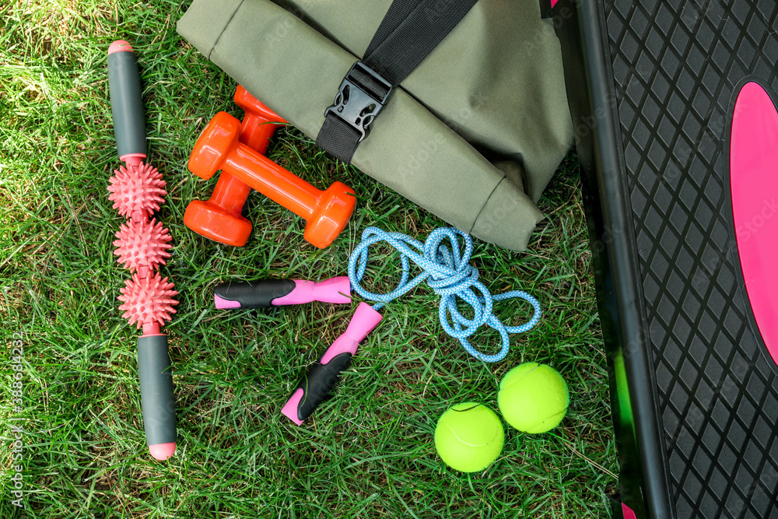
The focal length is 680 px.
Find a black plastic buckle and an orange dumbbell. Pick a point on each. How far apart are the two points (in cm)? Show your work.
Black plastic buckle: pixel (361, 98), depth ≈ 60.6 cm
Orange dumbbell: pixel (271, 180), depth ≈ 64.8 cm
Gap across the image ≈ 11.1 cm
Depth gap = 64.8 - 60.6 = 4.2 cm
Total distance = √(gap across the image² + depth gap²) = √(11.1² + 4.2²) = 11.9 cm
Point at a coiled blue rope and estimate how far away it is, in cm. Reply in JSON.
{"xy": [443, 283], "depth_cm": 66.4}
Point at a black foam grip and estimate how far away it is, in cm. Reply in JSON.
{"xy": [156, 390], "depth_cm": 67.1}
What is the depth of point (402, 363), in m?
0.706
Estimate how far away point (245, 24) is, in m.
0.614
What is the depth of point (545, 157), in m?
0.630
